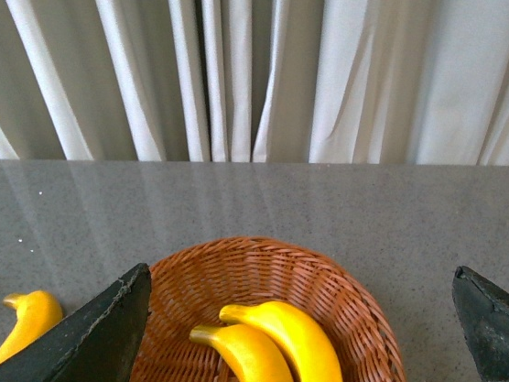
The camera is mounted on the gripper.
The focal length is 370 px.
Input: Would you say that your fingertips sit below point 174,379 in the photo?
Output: no
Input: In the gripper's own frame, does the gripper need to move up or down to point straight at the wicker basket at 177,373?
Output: down
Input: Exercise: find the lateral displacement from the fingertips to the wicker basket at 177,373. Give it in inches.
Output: left: 3 in
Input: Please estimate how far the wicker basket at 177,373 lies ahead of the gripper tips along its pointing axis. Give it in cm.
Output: about 11 cm
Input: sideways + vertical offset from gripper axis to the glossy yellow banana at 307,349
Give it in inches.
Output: right: 1 in; down: 7 in
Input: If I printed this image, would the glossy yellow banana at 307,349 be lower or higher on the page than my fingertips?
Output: lower
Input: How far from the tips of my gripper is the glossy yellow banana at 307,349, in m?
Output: about 0.20 m
